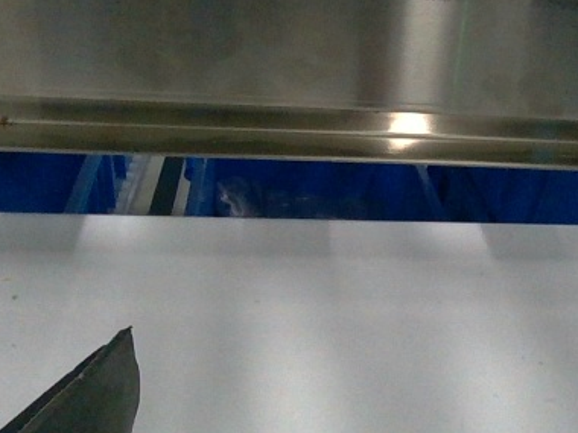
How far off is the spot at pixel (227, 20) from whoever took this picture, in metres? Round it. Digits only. 0.28
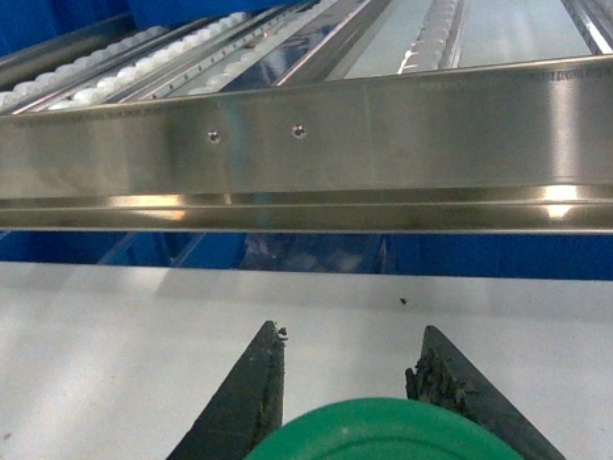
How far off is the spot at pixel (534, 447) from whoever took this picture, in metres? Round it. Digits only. 0.07
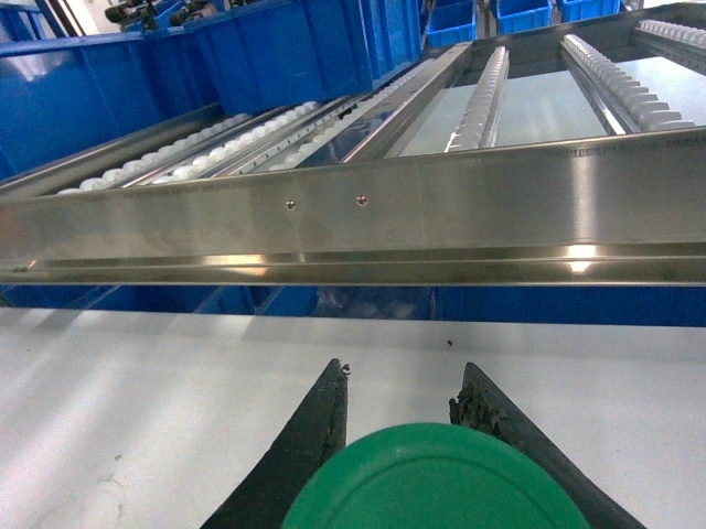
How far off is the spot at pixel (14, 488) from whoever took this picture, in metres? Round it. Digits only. 0.37
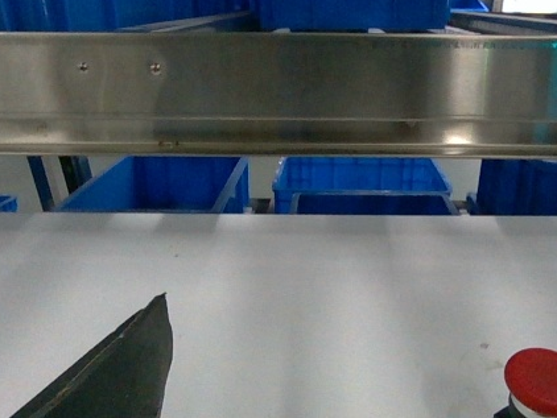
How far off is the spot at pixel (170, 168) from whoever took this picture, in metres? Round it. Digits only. 1.33
